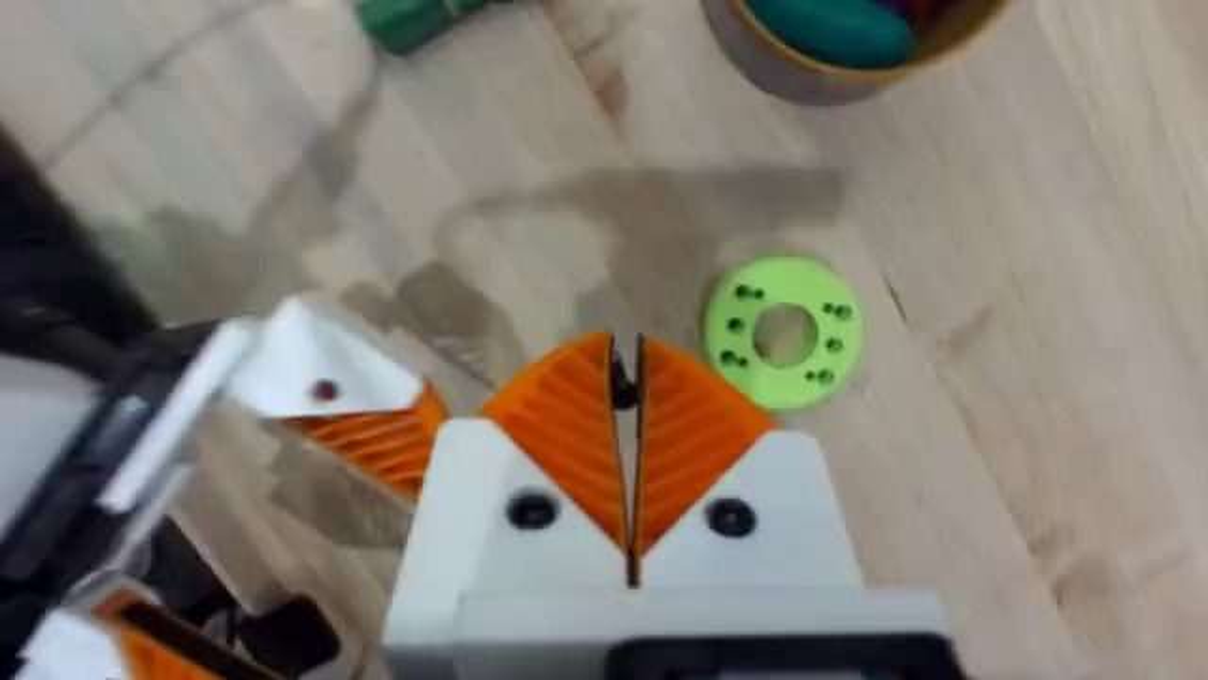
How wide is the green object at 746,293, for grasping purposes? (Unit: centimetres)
I'd put it at 9 cm.
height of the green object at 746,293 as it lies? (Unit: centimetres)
It stands 2 cm high.
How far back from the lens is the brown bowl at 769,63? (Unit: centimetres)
Depth: 34 cm.
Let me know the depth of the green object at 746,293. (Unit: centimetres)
Depth: 39 cm.
